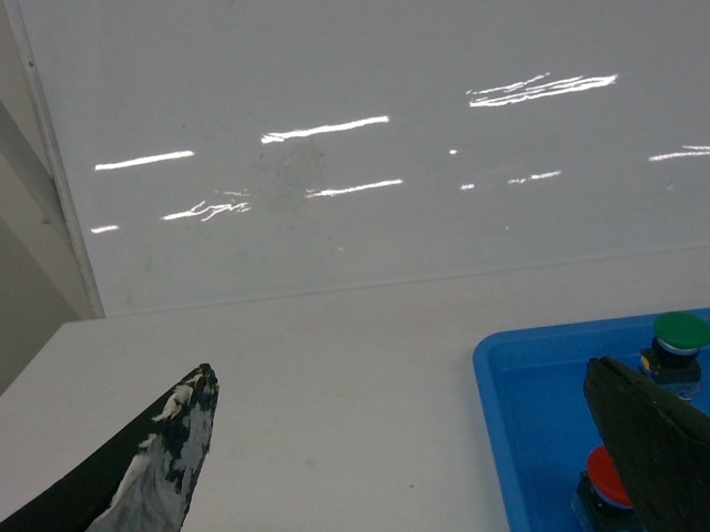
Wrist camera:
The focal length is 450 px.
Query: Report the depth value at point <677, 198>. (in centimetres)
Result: 53.5 cm
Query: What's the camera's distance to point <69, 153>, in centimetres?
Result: 60.9 cm
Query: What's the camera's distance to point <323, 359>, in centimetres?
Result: 50.1 cm
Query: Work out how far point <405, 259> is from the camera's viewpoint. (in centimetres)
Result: 59.1 cm
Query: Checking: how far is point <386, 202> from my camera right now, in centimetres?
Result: 57.6 cm
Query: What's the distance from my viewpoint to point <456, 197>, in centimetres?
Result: 56.4 cm
